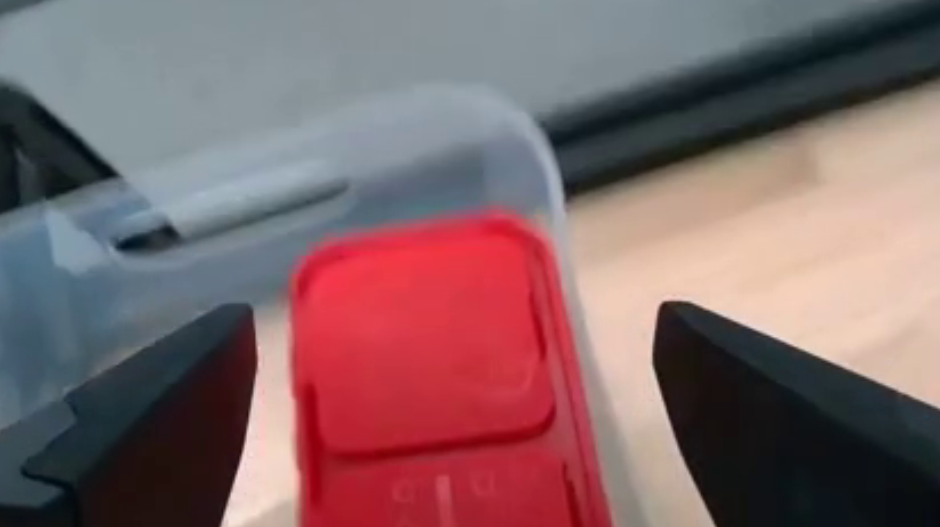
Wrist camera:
Gripper needs to face the lid at pixel 452,519. What's the shift across and up/down? Use mm. Format: JSON Positive means right and down.
Answer:
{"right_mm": 1, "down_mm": 26}
